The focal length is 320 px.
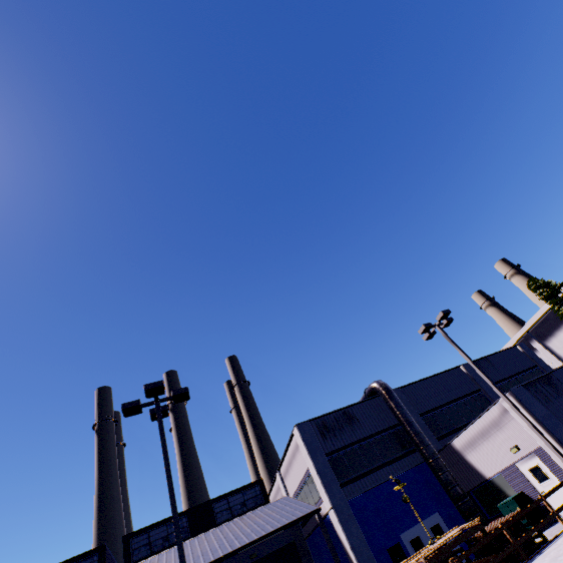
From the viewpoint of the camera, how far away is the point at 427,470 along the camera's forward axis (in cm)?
1969

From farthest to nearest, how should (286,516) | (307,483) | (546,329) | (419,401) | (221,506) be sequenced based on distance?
(546,329), (221,506), (419,401), (307,483), (286,516)

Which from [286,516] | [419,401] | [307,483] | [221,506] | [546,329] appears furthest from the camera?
[546,329]

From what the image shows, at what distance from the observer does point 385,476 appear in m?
19.1

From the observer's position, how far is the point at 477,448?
57.5ft

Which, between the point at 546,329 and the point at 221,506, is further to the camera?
the point at 546,329

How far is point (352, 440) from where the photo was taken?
20.5m

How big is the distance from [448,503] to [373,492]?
4.69 metres

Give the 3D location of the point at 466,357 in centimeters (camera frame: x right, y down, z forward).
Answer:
(1009, 420, 1687)

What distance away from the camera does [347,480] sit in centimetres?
1858

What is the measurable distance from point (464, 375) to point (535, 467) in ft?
39.0

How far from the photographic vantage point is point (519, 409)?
48.3ft

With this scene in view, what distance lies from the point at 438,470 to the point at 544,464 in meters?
6.00

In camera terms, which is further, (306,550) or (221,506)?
(221,506)

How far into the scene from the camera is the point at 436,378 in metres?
25.6

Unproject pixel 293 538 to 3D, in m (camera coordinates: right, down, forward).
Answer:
(0.86, 18.31, 21.86)

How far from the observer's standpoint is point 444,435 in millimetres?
21727

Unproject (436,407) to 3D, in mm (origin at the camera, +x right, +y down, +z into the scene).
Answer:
(11774, 9648, 23423)

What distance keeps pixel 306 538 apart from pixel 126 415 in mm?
17642

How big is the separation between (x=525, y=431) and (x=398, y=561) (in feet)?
30.6

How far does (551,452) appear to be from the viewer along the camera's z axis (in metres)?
13.8

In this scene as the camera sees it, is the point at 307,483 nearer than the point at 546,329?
Yes

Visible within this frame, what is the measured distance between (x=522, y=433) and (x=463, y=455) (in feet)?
15.0
